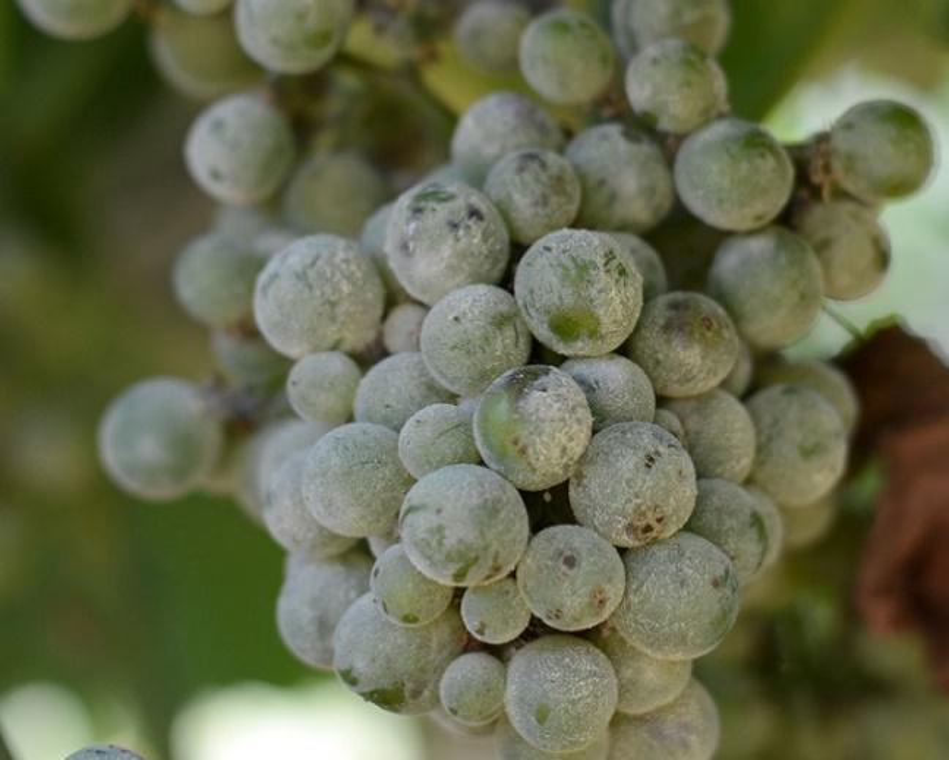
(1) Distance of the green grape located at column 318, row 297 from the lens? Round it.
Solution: 9 inches
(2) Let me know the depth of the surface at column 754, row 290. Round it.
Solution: 10 inches
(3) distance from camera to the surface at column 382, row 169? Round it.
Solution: 11 inches
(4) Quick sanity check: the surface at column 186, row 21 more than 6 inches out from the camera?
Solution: yes
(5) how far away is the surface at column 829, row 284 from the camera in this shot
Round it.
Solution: 10 inches
